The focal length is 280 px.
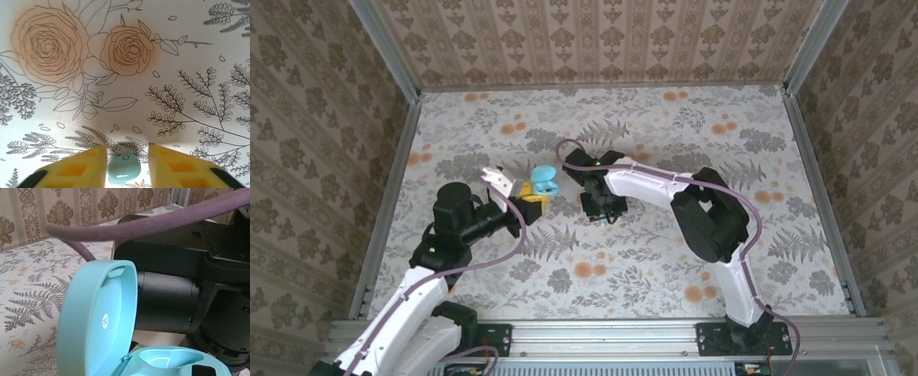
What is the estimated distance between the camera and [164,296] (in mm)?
161

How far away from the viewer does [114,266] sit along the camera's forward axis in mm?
79

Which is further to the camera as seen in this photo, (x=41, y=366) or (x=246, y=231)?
(x=41, y=366)

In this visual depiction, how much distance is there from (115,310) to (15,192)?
561mm

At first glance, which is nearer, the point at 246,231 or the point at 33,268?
the point at 246,231

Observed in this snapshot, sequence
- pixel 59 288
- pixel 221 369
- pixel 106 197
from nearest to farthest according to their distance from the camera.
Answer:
pixel 221 369
pixel 59 288
pixel 106 197

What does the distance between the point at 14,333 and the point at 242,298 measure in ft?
1.100

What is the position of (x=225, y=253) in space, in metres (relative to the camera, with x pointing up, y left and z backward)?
(0.017, -0.057, -0.154)

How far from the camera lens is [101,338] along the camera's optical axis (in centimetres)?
9.0

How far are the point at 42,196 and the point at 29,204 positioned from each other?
0.101 feet

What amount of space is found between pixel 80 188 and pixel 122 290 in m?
0.628

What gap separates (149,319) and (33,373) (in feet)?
0.790

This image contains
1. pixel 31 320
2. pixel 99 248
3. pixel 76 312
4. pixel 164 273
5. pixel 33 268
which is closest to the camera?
pixel 76 312

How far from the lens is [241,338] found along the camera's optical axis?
18.0 centimetres

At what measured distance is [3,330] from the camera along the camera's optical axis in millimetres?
409

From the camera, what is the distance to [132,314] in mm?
111

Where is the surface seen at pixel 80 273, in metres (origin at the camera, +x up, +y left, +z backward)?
(0.002, 0.011, -0.072)

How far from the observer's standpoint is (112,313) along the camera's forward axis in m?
0.099

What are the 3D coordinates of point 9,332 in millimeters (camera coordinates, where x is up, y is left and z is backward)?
(-71, 158, -406)

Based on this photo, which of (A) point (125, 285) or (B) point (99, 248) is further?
(B) point (99, 248)

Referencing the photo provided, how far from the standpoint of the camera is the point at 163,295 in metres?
0.161

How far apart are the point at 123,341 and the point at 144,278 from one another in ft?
0.192

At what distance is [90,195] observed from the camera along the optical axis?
711 mm
